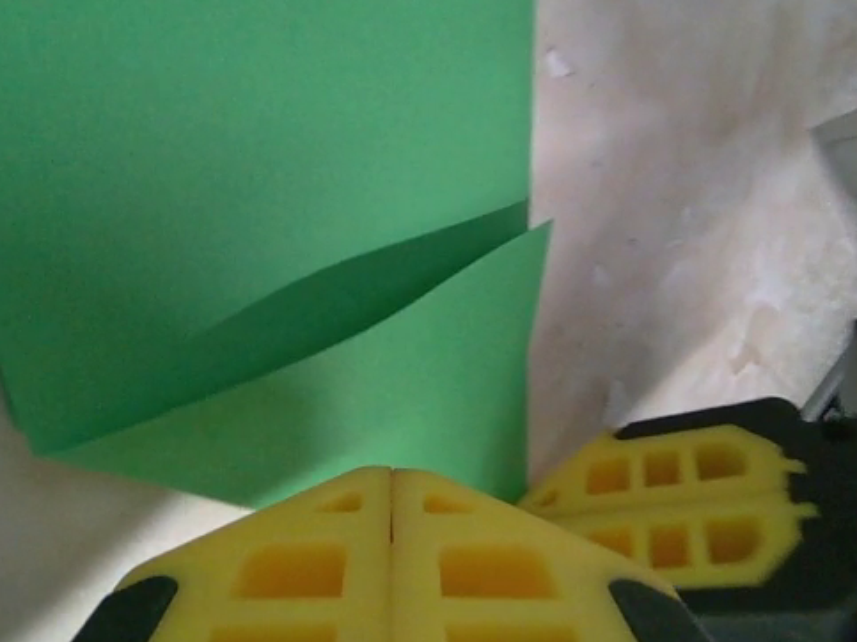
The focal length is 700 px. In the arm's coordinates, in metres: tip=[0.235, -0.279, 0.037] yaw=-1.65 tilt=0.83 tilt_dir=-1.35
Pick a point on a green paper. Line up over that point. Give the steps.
Green paper: pixel (238, 86)
Going straight down, the gripper lands at: (291, 448)
Gap right in the image: about -0.006 m
Gap up in the image: about 0.055 m
Image right, in the arm's axes = (cos(yaw), sin(yaw)) = (cos(-1.65), sin(-1.65)) = (-0.079, -0.997)
Image up, in the arm's axes = (-sin(yaw), cos(yaw)) = (0.997, -0.079)
Move = gap right * image right + gap up * image up = -0.006 * (-0.079, -0.997) + 0.055 * (0.997, -0.079) = (0.055, 0.002) m
Goal = tip + move = (0.235, -0.279) + (0.055, 0.002) = (0.290, -0.277) m
Distance to move = sqrt(0.055^2 + 0.002^2) = 0.055 m
Lined up before the move (within 0.02 m)? 0.055 >= 0.02, so no
